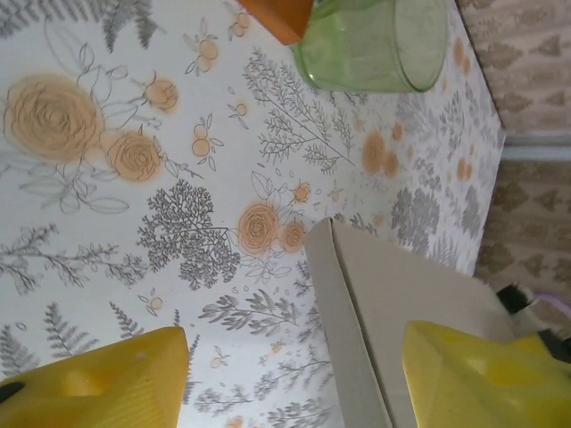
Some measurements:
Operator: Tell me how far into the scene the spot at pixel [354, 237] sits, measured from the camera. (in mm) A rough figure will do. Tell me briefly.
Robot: That's 223 millimeters.
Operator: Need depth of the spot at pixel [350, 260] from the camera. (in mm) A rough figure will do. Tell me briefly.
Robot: About 203 millimeters.
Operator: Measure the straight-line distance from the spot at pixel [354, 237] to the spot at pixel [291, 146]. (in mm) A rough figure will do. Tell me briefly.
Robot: Just about 100 millimeters.
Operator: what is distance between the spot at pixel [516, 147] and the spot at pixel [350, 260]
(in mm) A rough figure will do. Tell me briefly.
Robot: Estimated: 749 millimeters.
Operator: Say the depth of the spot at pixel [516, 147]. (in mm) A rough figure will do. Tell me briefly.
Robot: I'd estimate 761 millimeters.
